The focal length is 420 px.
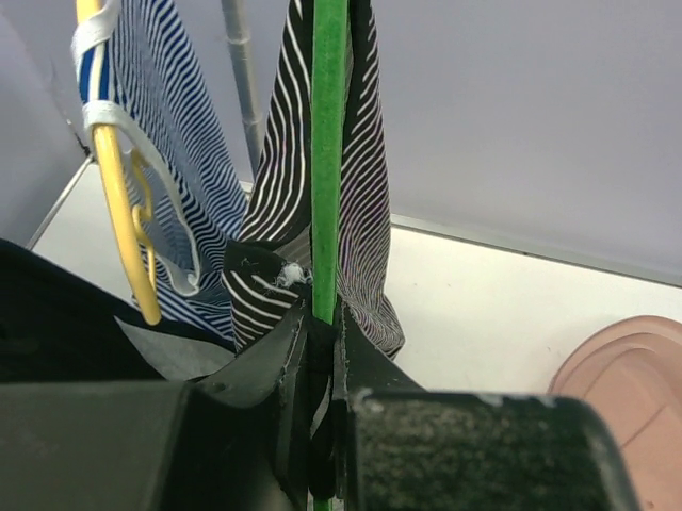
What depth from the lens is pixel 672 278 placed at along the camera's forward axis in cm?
77.1

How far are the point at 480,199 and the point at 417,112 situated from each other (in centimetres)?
20.6

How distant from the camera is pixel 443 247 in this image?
2.411 ft

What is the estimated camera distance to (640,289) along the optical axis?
731mm

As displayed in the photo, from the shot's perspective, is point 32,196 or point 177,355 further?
point 32,196

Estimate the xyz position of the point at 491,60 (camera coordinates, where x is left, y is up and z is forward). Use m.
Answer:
(-0.183, 0.240, 0.498)

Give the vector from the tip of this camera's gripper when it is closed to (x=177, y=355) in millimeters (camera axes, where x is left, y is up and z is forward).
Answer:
(186, -95, 343)

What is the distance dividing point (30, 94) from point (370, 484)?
81.4cm

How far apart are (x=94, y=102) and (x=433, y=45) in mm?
409

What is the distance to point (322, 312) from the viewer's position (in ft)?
0.39

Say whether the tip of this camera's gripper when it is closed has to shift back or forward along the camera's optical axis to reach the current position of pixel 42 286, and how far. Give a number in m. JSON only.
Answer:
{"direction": "forward", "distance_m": 0.206}

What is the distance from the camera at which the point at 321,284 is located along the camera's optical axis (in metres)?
0.11

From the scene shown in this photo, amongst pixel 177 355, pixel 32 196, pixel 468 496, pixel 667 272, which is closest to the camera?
pixel 468 496

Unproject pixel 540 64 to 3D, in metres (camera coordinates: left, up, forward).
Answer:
(-0.239, 0.232, 0.491)

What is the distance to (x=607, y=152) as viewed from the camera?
22.81 inches

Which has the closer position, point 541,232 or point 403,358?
point 403,358

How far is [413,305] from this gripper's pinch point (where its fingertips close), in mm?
539

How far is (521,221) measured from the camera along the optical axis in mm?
733

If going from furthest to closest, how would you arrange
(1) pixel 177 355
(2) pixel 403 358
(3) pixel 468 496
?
(2) pixel 403 358
(1) pixel 177 355
(3) pixel 468 496

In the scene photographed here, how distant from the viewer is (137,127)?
0.25 m

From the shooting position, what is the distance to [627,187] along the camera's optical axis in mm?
624

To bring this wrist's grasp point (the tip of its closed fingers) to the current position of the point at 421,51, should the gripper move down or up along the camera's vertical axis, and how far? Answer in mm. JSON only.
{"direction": "up", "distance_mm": 271}

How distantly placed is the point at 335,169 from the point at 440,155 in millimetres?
584

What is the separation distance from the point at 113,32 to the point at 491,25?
1.321ft

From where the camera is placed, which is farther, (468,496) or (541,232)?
(541,232)

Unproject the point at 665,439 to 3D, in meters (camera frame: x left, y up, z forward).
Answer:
(-0.468, -0.256, 0.594)
